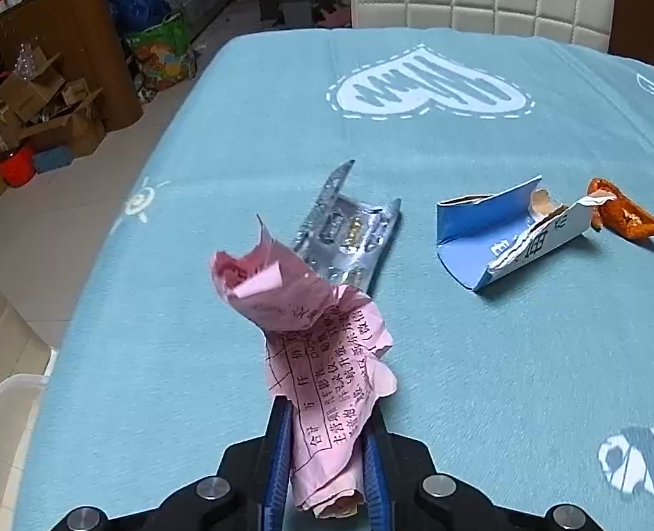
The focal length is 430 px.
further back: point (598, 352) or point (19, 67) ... point (19, 67)
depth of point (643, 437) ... 12.8 cm
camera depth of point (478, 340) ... 16.6 cm
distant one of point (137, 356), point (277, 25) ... point (277, 25)
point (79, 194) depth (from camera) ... 161.2 cm
